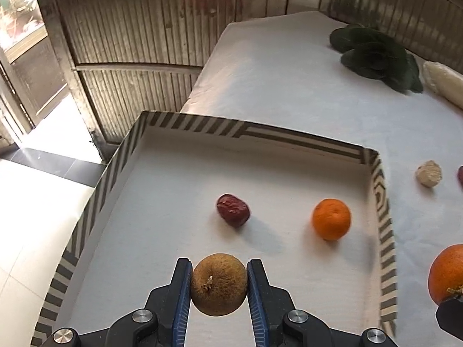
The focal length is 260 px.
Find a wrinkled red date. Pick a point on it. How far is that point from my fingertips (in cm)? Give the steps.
Where the fingertips would meet: at (217, 274), depth: about 13.1 cm
Wrinkled red date: at (231, 209), depth: about 19.3 cm
Ahead = object depth - fingertip depth = 19.3 - 13.1 = 6.2 cm
Right of the fingertips: about 1.1 cm
Down from the fingertips: about -3.2 cm
Distance = sqrt(ahead^2 + right^2 + down^2) = sqrt(6.2^2 + 1.1^2 + (-3.2)^2) = 7.1 cm
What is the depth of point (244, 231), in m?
0.20
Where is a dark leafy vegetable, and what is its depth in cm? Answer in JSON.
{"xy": [373, 55], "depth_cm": 32.6}
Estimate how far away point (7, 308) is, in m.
0.85
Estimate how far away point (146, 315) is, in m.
0.08
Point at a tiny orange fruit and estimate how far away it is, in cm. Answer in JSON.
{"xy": [330, 218], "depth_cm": 17.8}
